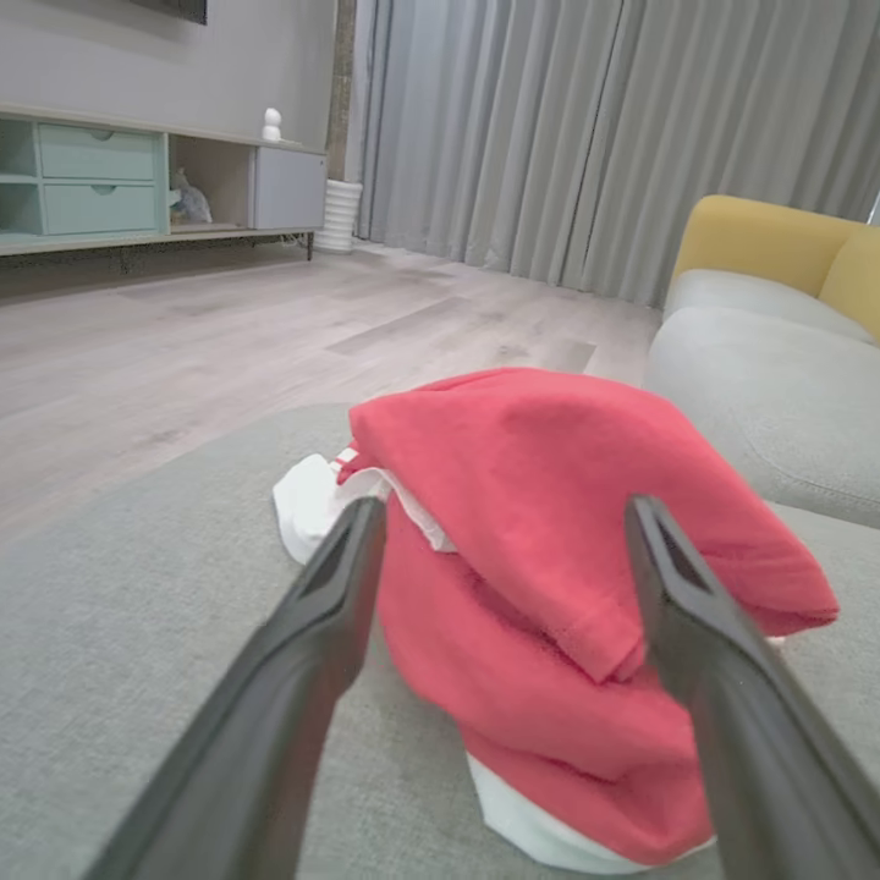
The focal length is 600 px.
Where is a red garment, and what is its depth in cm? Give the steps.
Location: (520, 447)
Endpoints: (441, 707), (714, 451)
Span in pixels = √((714 − 441)² + (707 − 451)²) = 374 px
Physical span ≈ 11.9 cm
Depth = focal length × physical span / span in pixels = 600 × 11.9 / 374 = 19.1 cm
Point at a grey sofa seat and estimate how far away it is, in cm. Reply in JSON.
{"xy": [857, 441], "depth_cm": 68.0}
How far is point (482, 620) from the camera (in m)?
0.195
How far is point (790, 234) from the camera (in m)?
2.545
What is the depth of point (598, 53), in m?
3.170
